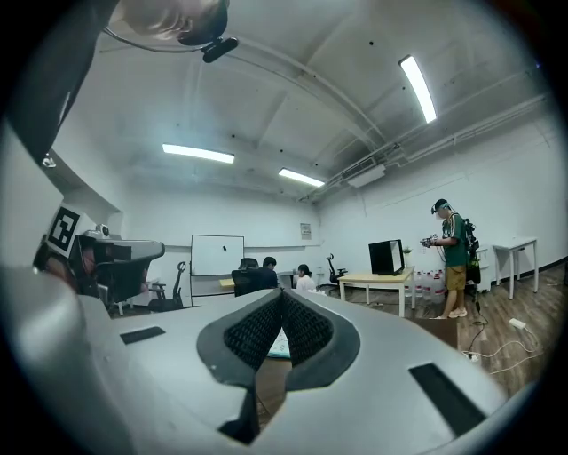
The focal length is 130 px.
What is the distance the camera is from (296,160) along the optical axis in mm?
3198

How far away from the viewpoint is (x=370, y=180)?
3069 mm

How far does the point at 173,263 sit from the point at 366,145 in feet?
16.974

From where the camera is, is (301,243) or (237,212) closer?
(237,212)

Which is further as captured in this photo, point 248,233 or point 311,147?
point 248,233

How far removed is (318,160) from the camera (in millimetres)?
3234

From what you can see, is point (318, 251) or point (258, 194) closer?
point (258, 194)

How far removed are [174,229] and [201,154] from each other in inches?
72.95

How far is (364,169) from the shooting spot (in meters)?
2.687

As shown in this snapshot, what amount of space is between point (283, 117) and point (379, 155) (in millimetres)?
2333

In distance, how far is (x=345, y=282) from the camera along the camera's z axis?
1.870 meters

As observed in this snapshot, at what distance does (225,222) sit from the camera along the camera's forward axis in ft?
10.718

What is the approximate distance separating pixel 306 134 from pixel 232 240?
2908mm

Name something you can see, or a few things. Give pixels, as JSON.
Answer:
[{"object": "pouch", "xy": [279, 346]}]

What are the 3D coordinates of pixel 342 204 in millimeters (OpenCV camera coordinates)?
(1909, -641, 4104)

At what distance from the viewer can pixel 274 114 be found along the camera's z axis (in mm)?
1908

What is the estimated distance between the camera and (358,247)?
11.416 feet

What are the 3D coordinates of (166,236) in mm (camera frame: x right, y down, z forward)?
(-2642, 276, 2466)
